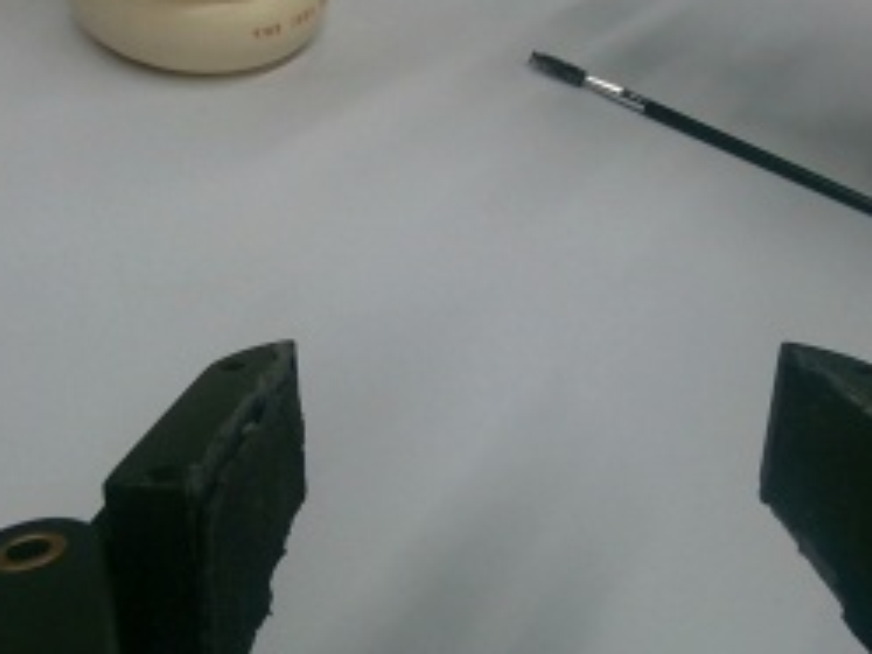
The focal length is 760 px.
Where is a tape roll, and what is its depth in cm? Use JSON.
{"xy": [204, 36], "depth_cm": 28.3}
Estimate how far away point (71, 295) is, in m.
0.23
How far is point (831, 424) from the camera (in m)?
0.09
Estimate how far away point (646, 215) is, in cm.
29.4
